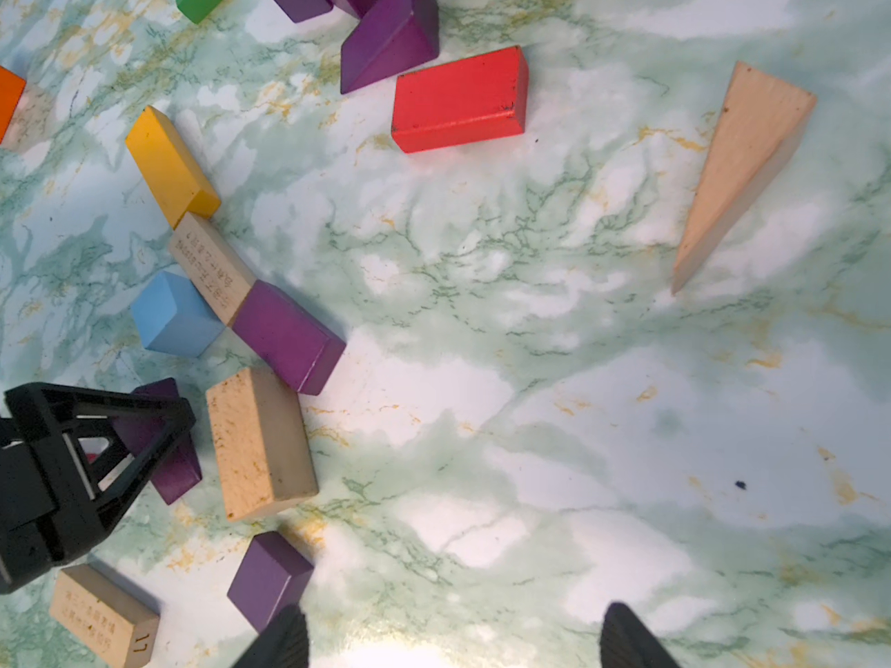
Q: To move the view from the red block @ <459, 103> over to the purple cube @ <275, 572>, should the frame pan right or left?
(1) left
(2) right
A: (1) left
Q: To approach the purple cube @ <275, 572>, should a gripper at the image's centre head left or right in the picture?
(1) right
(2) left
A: (2) left
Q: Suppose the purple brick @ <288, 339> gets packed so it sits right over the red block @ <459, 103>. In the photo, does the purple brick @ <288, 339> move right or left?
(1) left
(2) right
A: (2) right
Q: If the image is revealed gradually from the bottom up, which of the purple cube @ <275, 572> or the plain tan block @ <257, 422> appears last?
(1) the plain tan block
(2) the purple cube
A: (1) the plain tan block
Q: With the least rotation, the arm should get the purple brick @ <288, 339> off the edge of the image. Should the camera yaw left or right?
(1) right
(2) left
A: (1) right
